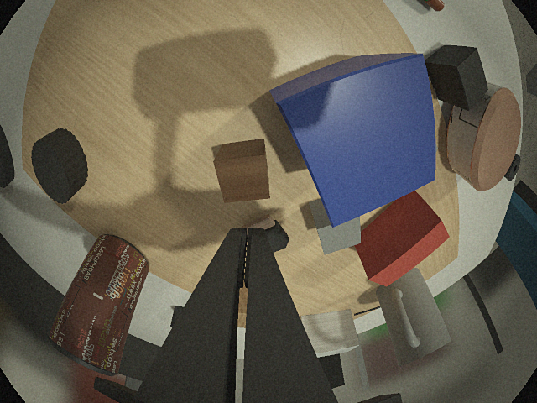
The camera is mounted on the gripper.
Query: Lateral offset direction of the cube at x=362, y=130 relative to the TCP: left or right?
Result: right
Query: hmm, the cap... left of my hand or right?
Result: left
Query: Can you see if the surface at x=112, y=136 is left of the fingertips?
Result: yes
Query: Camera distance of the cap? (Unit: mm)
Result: 75
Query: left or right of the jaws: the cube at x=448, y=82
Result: right
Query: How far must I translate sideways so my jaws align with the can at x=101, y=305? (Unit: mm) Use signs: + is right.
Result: -115
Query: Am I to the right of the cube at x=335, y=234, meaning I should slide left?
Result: no
